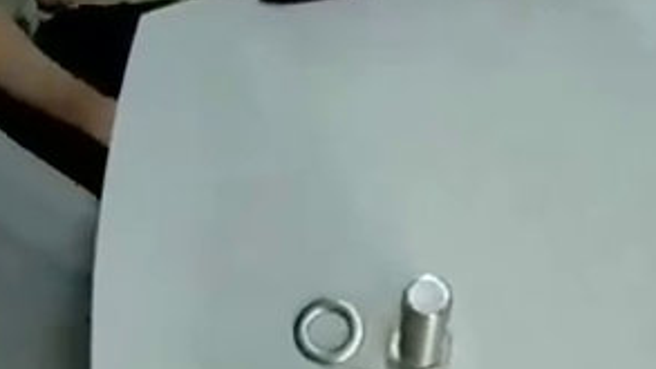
- lens-to-small metal washer at pixel (325,307) distance (m): 0.24
- the small metal washer at pixel (325,307) grip opening (m): 0.04
